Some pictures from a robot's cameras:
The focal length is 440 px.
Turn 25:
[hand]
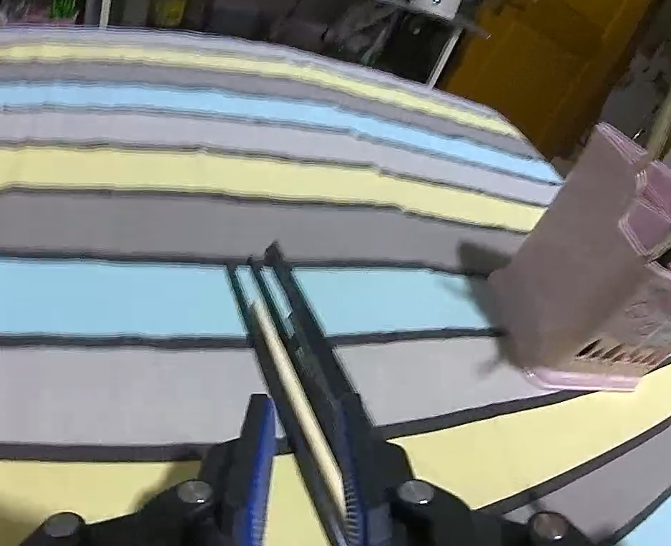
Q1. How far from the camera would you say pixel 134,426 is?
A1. ~15.6 centimeters

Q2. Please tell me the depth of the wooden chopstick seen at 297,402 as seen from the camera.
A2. ~19.1 centimeters

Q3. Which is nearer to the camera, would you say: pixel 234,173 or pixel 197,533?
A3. pixel 197,533

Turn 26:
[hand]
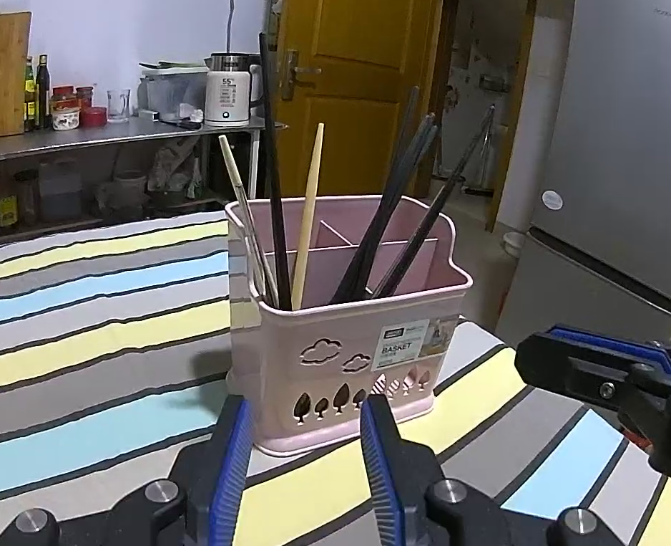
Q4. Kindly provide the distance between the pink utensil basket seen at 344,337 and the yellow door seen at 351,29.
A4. ~162.8 centimeters

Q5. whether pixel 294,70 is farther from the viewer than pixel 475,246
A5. nope

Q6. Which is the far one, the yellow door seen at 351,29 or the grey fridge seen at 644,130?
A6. the yellow door

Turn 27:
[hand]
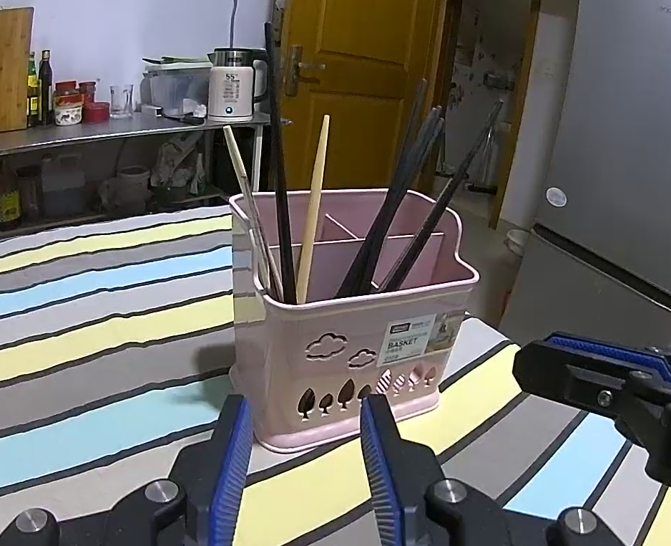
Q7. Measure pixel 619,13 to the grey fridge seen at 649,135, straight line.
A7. ~30.5 centimeters

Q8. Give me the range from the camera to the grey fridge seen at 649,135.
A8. ~78.7 centimeters

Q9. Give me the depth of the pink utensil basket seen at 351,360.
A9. ~25.9 centimeters

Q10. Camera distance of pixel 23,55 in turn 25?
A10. ~31.4 centimeters

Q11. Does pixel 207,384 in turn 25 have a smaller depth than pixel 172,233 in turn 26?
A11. yep

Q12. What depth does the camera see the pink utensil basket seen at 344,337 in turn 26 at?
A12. ~25.0 centimeters

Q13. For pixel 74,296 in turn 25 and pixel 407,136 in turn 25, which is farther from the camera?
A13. pixel 407,136 in turn 25

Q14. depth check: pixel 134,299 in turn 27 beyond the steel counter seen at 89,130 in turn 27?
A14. nope

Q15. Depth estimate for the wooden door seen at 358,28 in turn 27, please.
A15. ~154.6 centimeters

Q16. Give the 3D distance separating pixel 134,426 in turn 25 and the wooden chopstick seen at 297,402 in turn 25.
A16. ~7.3 centimeters

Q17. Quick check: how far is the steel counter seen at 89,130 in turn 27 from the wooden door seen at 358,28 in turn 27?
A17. ~107.7 centimeters

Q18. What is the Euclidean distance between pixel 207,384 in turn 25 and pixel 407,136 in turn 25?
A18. ~33.0 centimeters

